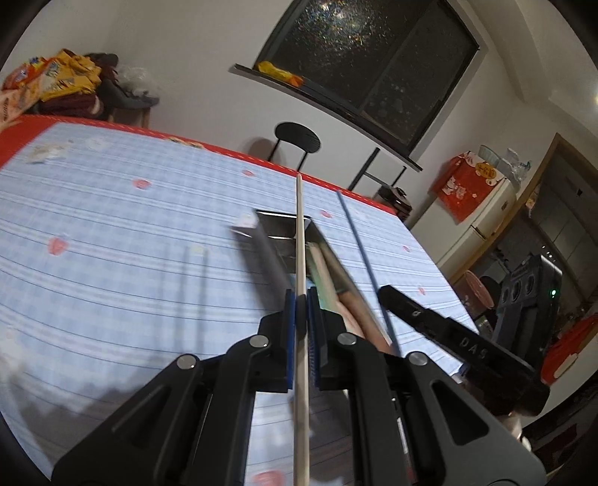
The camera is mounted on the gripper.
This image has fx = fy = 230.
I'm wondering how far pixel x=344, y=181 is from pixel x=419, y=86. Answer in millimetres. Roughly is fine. 983
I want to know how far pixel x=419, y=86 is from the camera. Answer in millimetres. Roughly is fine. 1266
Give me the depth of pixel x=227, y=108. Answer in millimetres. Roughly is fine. 1008
